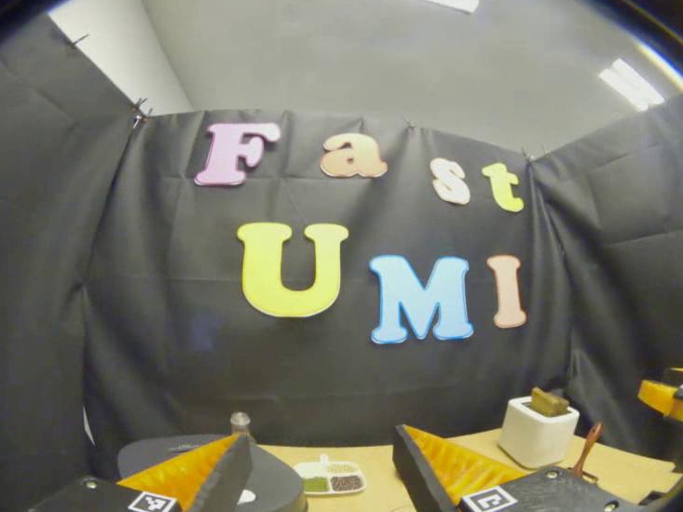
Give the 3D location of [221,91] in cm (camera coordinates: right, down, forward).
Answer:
(-110.5, -186.9, 230.8)

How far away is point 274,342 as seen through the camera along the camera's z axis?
0.854 m

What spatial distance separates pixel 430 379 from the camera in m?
0.918

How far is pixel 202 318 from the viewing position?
821 mm

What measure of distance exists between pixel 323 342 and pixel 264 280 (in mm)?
291

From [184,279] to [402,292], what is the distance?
72.7 centimetres

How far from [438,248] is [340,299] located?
1.439 ft

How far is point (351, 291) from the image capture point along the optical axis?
38.16 inches

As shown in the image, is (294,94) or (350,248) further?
(294,94)

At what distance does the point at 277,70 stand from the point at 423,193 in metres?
2.040

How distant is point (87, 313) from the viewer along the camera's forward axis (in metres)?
0.682

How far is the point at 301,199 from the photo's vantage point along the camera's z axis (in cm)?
106.8

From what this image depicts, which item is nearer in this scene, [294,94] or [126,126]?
[126,126]

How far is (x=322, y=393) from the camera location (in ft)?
2.734

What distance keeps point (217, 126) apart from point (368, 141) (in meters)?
0.674

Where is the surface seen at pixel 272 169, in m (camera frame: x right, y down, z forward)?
(-0.263, -0.390, 1.103)

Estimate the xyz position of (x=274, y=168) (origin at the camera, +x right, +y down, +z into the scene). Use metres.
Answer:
(-0.256, -0.395, 1.107)

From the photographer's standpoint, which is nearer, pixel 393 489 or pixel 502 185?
pixel 393 489

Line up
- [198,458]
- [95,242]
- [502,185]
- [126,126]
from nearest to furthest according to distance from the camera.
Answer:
[198,458]
[95,242]
[126,126]
[502,185]

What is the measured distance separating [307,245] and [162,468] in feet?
3.078

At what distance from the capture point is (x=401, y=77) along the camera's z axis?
6.637 feet

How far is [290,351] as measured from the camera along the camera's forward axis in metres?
0.855

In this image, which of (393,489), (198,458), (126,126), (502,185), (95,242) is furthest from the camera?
(502,185)
